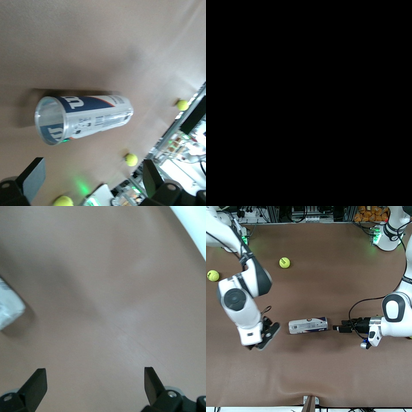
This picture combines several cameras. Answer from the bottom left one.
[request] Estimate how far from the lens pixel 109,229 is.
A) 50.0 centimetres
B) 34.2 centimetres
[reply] B)
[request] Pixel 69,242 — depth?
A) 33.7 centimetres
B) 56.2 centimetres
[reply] A)
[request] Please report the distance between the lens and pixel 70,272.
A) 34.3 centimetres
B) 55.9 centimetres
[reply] A)
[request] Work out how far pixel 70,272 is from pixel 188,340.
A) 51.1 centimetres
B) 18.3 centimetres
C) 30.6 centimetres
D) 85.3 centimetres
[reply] C)
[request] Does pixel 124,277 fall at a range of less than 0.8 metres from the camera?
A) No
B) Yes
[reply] B)
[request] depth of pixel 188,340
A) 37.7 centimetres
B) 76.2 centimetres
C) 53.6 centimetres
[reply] A)
